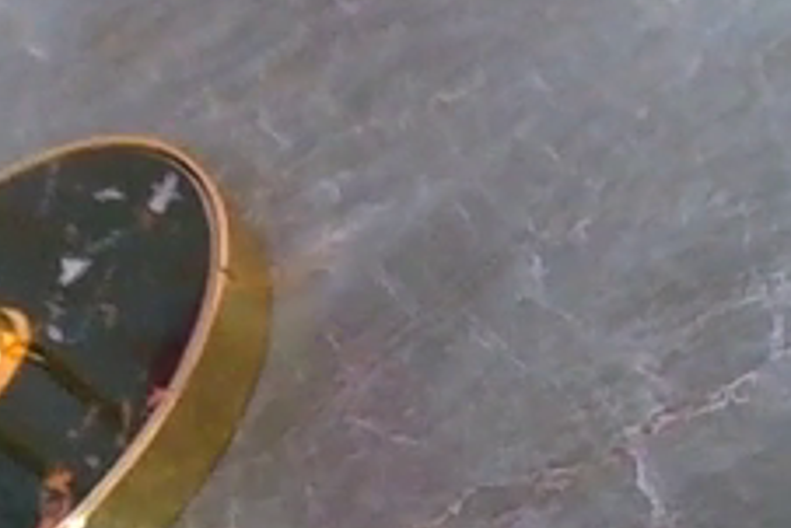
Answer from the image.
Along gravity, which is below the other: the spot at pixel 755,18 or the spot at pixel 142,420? It's the spot at pixel 755,18.
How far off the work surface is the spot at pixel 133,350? Its height is 0.8 inches.
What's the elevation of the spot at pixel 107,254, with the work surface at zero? Its height is 0.8 inches.
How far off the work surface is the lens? The camera is at 8.2 inches.
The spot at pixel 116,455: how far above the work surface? Its height is 0.8 inches.
